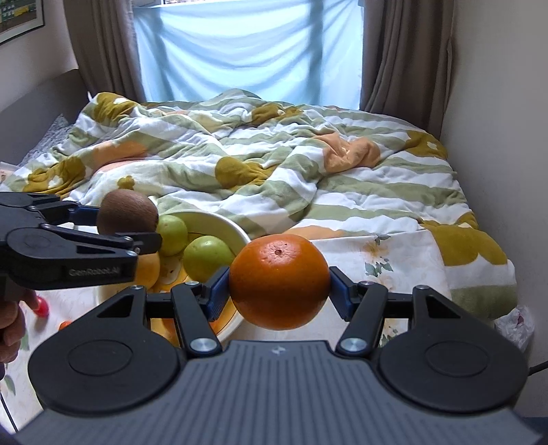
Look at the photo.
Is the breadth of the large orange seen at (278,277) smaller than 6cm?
Yep.

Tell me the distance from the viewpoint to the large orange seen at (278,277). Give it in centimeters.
11.0

